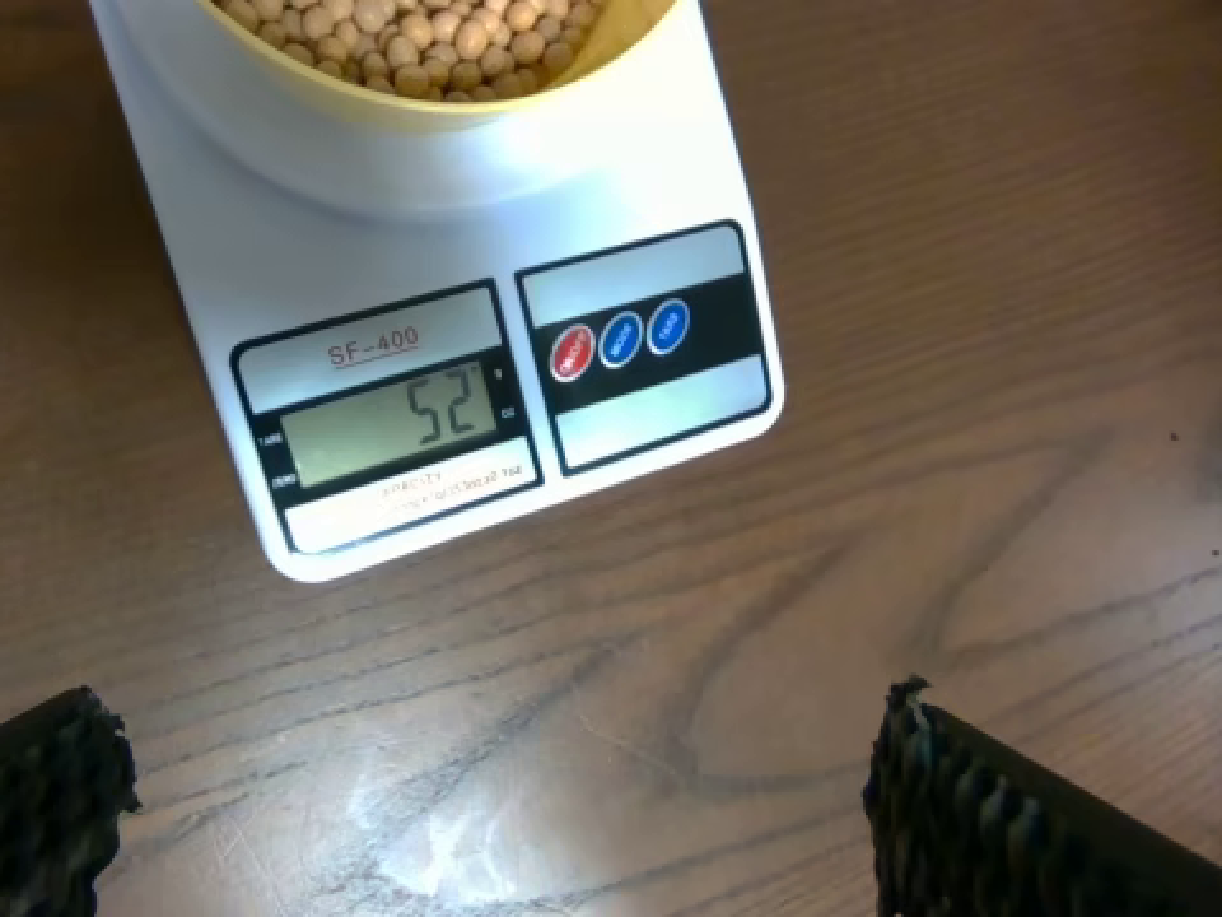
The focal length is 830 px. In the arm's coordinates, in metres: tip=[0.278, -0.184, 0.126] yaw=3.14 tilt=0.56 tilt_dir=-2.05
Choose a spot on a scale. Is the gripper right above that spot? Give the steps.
Scale: at (479, 301)
Where the gripper would land: (365, 599)
Offset right in the picture ≈ 0.024 m
Offset up in the picture ≈ 0.077 m
Picture right, in the arm's axes = (cos(yaw), sin(yaw)) = (cos(3.14), sin(3.14)) = (-1.000, 0.002)
Picture up, in the arm's axes = (-sin(yaw), cos(yaw)) = (-0.002, -1.000)
Move = offset right * picture right + offset up * picture up = 0.024 * (-1.000, 0.002) + 0.077 * (-0.002, -1.000) = (-0.024, -0.077) m
New position = tip + move = (0.278, -0.184) + (-0.024, -0.077) = (0.254, -0.261) m
Length of the move = sqrt((-0.024)^2 + (-0.077)^2) = 0.081 m
Lined up (within 0.02 m)? 0.081 >= 0.02, so no
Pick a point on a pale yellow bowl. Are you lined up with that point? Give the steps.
Pale yellow bowl: at (439, 118)
Where the gripper would land: (365, 599)
Offset right in the picture ≈ 0.002 m
Offset up in the picture ≈ 0.097 m
Picture right, in the arm's axes = (cos(yaw), sin(yaw)) = (cos(3.14), sin(3.14)) = (-1.000, 0.002)
Picture up, in the arm's axes = (-sin(yaw), cos(yaw)) = (-0.002, -1.000)
Move = offset right * picture right + offset up * picture up = 0.002 * (-1.000, 0.002) + 0.097 * (-0.002, -1.000) = (-0.002, -0.097) m
New position = tip + move = (0.278, -0.184) + (-0.002, -0.097) = (0.276, -0.281) m
Length of the move = sqrt((-0.002)^2 + (-0.097)^2) = 0.097 m
Lined up (within 0.02 m)? 0.097 >= 0.02, so no
